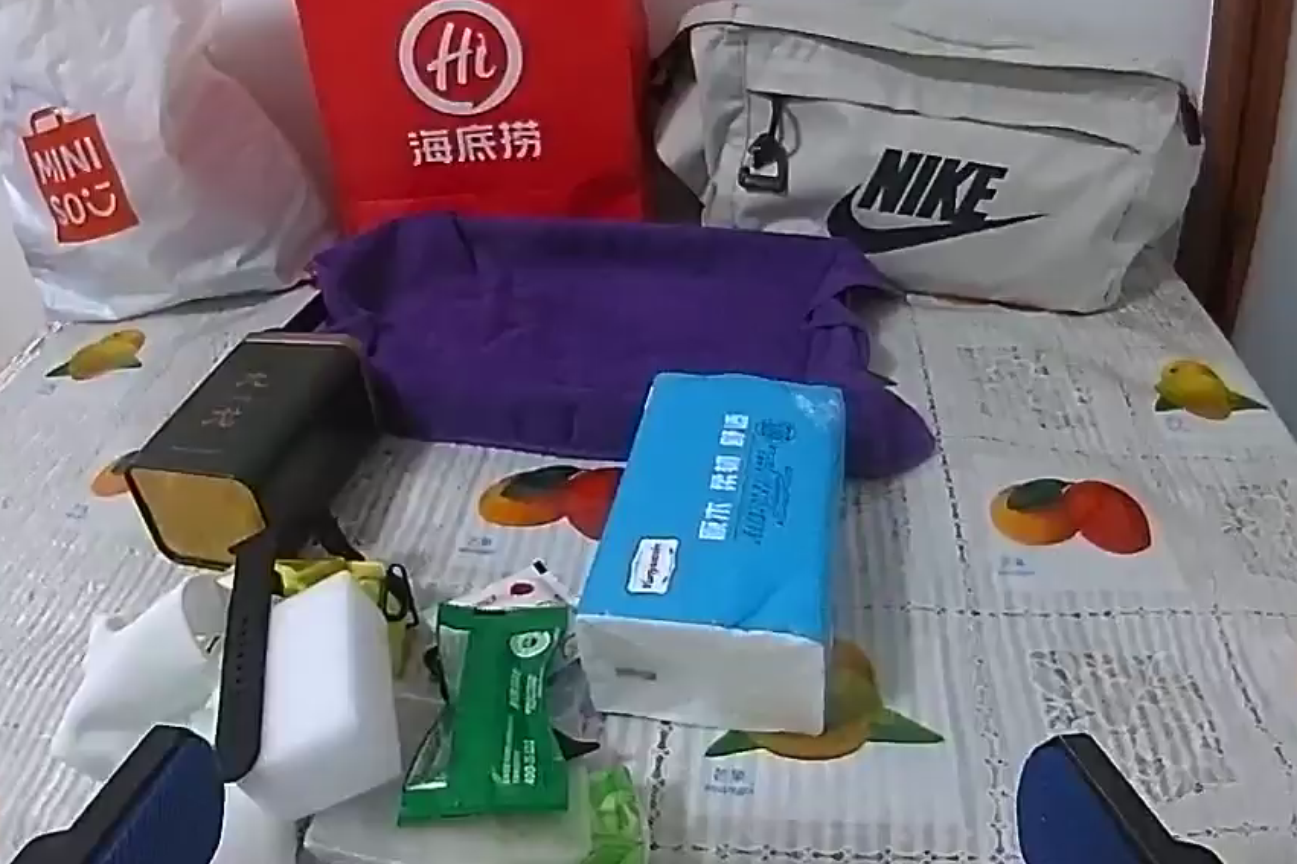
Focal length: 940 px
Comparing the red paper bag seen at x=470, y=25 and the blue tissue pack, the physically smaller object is the blue tissue pack.
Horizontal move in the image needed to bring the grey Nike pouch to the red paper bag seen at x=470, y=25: left.
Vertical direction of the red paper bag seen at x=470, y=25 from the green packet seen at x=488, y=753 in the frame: up
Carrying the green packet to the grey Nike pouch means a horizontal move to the right in the frame.
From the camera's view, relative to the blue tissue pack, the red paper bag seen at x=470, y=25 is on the left.
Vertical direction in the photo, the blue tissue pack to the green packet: down.
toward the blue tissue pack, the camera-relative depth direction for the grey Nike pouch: closer
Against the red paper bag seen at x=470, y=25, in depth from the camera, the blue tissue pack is closer.
